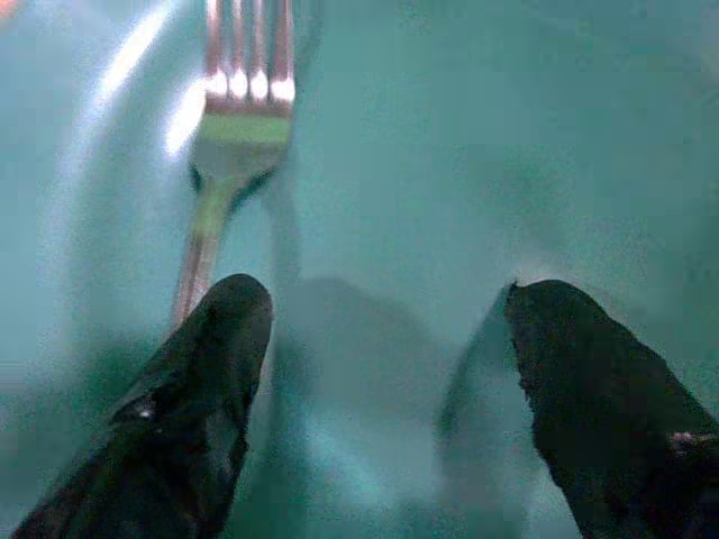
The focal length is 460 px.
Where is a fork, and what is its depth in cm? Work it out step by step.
Position in the image: (243, 134)
Opposite edges: (192, 159), (275, 168)
Apparent size = sqrt((275 - 192)**2 + (168 - 159)**2) = 83 px
Actual size ~ 1.9 cm
Distance from the camera = focal length * actual size / apparent size = 460 * 1.9 / 83 = 10.5 cm
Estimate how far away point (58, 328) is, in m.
0.092
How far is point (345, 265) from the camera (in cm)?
10.8
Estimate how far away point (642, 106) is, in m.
0.110
